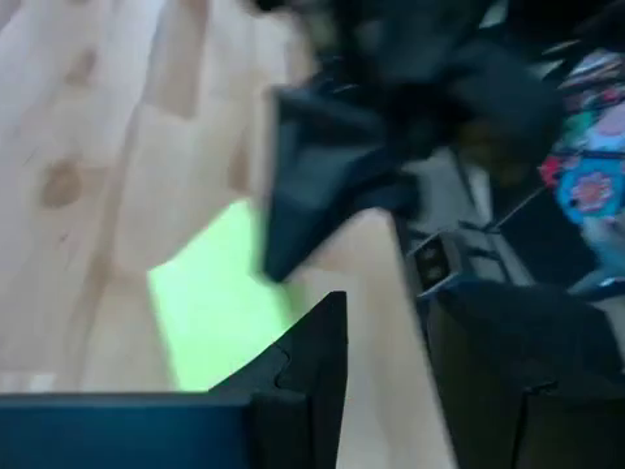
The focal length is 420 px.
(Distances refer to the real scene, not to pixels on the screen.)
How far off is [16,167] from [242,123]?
17.5 cm

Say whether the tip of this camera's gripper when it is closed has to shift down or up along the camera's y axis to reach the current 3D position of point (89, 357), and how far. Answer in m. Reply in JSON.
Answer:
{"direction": "down", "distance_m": 0.040}

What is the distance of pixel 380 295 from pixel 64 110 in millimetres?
260

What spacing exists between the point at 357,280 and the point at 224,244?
0.17 meters

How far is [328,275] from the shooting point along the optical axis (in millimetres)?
321

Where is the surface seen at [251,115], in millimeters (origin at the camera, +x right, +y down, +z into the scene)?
(-55, -110, 399)

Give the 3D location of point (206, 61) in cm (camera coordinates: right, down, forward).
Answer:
(-10.0, -16.5, 41.6)

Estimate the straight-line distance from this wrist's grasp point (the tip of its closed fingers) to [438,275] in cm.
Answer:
23.3

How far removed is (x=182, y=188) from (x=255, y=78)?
187 mm

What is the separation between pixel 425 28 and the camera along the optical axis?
137 millimetres

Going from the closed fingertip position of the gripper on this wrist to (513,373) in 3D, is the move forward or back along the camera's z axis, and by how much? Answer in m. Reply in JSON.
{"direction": "back", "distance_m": 0.046}

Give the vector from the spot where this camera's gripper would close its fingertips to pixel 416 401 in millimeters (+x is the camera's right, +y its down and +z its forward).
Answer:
(51, 97, 179)

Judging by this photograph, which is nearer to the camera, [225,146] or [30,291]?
[30,291]

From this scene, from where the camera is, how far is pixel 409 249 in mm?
367

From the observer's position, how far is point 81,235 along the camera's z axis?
253 millimetres

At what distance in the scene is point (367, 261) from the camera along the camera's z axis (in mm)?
351

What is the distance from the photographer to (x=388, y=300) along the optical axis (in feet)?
1.10

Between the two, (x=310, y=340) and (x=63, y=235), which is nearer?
(x=310, y=340)

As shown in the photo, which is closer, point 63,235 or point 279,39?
point 63,235

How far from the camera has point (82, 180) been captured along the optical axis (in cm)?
27.5

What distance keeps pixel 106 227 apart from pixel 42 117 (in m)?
0.09

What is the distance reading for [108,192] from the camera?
27.8 centimetres

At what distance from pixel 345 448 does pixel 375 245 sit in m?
0.17

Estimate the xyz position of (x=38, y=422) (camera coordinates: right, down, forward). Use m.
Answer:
(-0.023, 0.016, 0.037)

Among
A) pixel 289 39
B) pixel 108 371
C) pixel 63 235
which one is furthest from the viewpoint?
pixel 289 39

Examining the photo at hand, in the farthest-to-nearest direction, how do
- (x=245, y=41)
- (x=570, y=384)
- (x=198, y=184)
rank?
1. (x=245, y=41)
2. (x=198, y=184)
3. (x=570, y=384)

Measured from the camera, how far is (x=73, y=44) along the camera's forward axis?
34.4 centimetres
